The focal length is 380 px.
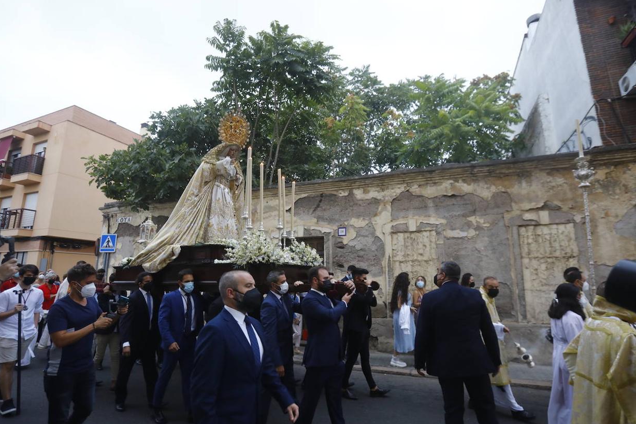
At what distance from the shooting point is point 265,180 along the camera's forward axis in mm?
12998

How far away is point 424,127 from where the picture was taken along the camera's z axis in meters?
14.2

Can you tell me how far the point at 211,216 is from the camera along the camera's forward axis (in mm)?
5360

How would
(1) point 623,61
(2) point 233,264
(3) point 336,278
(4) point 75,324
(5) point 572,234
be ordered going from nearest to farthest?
(4) point 75,324 → (2) point 233,264 → (5) point 572,234 → (3) point 336,278 → (1) point 623,61

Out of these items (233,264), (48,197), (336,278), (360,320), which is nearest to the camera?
(233,264)

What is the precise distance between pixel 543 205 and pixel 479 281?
194 cm

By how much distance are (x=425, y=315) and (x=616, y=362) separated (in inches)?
67.9

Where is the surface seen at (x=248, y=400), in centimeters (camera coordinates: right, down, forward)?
(-43, 117, 235)

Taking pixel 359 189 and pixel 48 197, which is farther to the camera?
pixel 48 197

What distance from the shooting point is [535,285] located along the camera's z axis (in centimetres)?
717

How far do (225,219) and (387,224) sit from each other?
416cm

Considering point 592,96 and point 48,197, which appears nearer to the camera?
point 592,96

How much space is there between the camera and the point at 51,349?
3.21m

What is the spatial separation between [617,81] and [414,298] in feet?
29.2

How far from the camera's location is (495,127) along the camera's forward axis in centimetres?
1355

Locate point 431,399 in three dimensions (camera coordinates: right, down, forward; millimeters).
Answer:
(1548, 2543, 5106)

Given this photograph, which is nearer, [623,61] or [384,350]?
[384,350]

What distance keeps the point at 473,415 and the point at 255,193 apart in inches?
280

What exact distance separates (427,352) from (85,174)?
75.2 feet

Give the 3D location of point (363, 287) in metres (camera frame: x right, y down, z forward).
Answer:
(0.57, 0.94, 4.65)

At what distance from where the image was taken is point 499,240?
7510mm

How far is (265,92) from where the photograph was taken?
39.1ft

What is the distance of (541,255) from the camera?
23.5 ft
